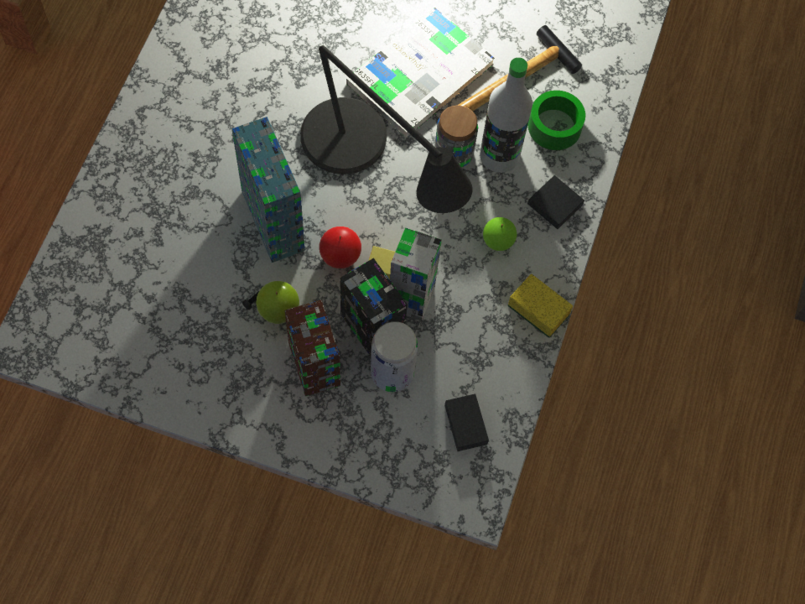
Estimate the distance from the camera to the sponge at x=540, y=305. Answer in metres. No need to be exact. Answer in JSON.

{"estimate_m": 2.3}

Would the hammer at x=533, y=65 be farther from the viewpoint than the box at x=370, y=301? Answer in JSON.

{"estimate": true}

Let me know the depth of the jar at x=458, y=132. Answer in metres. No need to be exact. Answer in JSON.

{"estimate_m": 2.3}

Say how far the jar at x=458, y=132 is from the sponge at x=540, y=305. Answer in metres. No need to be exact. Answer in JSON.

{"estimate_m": 0.3}

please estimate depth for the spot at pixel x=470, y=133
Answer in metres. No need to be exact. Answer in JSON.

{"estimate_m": 2.3}

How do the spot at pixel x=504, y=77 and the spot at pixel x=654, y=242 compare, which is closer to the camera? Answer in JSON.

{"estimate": "spot at pixel x=504, y=77"}

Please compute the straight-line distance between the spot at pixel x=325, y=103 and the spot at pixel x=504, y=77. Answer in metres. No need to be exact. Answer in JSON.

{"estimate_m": 0.3}

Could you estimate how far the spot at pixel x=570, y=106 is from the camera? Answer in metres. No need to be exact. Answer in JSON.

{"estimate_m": 2.5}

